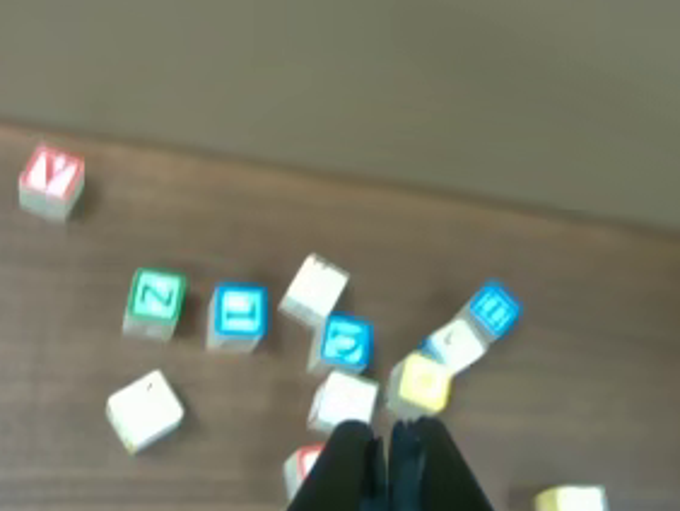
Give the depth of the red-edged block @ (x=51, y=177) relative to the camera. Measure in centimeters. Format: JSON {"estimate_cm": 48.1}
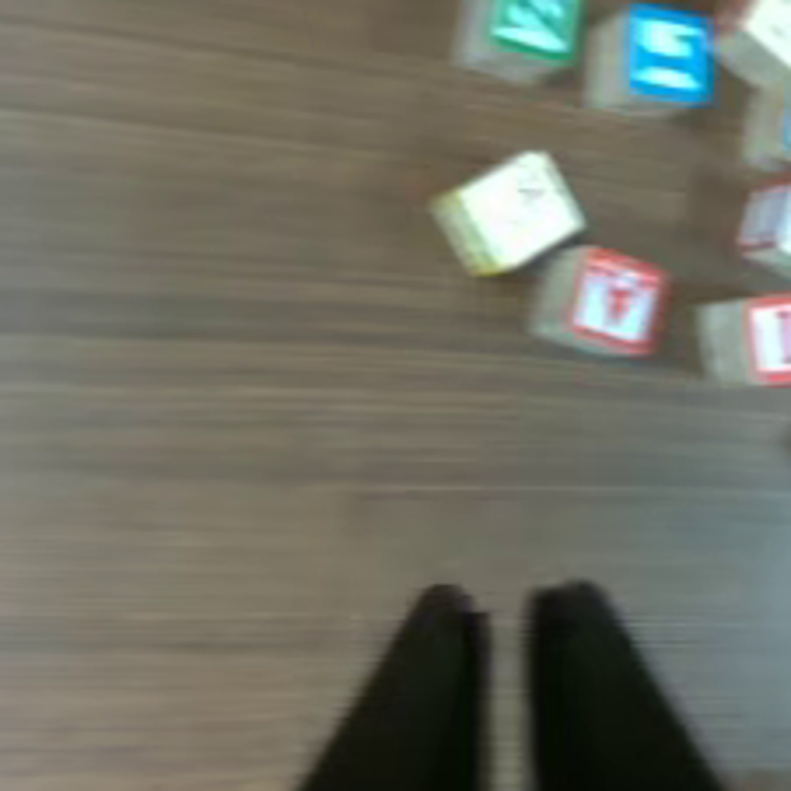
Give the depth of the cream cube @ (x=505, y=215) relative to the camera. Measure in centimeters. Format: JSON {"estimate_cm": 36.5}
